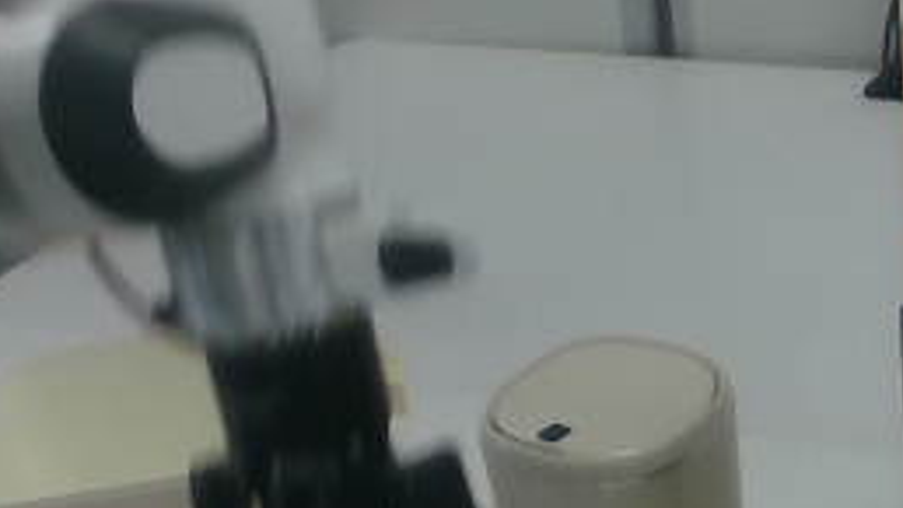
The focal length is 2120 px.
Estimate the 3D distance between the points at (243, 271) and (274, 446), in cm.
7.6
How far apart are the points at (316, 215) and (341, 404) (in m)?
0.08
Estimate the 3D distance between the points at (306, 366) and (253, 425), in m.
0.04
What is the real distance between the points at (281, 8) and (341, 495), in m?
0.20
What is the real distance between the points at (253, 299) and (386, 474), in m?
0.10
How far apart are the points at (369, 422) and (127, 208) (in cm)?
15.6
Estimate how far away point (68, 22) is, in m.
0.77
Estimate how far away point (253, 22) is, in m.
0.84
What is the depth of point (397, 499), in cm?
92.1
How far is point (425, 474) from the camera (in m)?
0.89
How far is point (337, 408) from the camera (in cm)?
89.3
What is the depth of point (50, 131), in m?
0.76
